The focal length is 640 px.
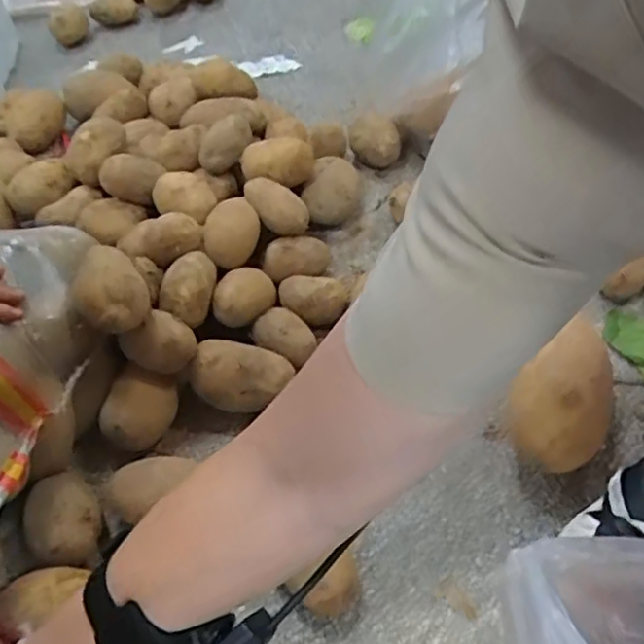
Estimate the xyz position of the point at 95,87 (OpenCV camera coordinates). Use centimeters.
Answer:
(-35.1, -36.5, 99.0)

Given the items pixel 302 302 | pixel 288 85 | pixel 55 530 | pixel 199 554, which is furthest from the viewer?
pixel 288 85

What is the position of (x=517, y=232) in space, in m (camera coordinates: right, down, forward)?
(0.065, -0.030, 0.213)

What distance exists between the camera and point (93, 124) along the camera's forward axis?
0.85m

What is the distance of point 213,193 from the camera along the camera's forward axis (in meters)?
0.81

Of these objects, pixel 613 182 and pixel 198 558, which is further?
pixel 198 558

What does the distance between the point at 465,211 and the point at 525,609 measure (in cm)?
15.9

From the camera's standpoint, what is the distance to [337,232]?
2.752ft

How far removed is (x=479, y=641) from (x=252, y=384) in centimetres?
31.1

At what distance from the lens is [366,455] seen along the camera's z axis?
290 mm

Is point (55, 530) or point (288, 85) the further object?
point (288, 85)

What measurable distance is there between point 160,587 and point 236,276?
1.403ft

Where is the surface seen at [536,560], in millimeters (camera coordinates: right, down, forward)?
(91, 101, 270)

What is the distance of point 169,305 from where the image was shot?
2.179 ft

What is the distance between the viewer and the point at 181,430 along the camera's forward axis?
671 mm

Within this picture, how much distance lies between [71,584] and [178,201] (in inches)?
17.26

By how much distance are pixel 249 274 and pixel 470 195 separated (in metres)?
0.52

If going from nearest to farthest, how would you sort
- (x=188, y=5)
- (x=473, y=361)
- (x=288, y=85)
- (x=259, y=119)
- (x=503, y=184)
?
(x=503, y=184), (x=473, y=361), (x=259, y=119), (x=288, y=85), (x=188, y=5)

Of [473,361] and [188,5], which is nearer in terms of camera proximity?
[473,361]

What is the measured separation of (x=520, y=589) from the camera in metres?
0.26

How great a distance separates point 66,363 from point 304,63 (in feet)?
2.34

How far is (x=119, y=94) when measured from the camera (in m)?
0.96

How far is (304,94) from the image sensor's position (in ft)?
3.34
